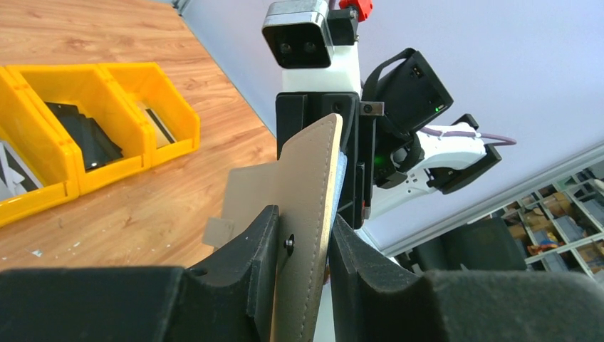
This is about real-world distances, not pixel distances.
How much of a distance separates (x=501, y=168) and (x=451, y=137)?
47.2 cm

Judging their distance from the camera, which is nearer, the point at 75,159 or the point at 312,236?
the point at 312,236

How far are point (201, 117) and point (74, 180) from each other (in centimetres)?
35.7

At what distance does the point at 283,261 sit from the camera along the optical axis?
0.12 m

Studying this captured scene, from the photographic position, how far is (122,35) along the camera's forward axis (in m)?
0.68

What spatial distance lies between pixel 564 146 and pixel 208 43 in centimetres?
102.3

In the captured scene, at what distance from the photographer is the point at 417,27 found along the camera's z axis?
75.0 centimetres

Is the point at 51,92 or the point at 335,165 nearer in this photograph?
the point at 335,165

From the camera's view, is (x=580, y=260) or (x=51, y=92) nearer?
(x=51, y=92)

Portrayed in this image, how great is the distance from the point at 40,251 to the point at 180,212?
20.3 centimetres

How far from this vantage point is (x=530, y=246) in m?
5.02

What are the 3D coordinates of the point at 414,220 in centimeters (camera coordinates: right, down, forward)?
(32.3, 14.0, 93.0)

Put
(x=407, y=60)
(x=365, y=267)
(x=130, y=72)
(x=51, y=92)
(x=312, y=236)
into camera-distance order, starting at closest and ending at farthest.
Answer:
(x=365, y=267) → (x=312, y=236) → (x=407, y=60) → (x=51, y=92) → (x=130, y=72)

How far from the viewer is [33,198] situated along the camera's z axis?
365 mm

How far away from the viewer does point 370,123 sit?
221mm

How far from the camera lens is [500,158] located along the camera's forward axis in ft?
1.57

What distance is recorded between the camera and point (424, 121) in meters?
0.27

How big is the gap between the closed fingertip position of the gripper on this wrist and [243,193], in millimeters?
49

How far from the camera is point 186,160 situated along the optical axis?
0.62m

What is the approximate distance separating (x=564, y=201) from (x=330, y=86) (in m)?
6.88

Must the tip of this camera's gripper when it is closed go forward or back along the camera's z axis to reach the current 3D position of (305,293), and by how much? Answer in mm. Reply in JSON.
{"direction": "back", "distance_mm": 42}

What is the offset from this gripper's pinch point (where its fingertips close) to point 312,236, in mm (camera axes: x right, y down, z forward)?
(3, 5, -35)

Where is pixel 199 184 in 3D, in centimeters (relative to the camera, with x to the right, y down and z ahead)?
(-21.6, 2.1, 61.3)

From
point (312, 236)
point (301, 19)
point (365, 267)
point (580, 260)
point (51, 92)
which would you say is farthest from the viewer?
point (580, 260)

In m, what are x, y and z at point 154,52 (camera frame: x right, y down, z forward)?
(-0.363, -0.289, 0.723)

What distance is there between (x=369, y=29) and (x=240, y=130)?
425mm

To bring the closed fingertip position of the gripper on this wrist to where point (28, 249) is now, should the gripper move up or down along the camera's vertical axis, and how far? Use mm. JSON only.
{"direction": "down", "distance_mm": 72}
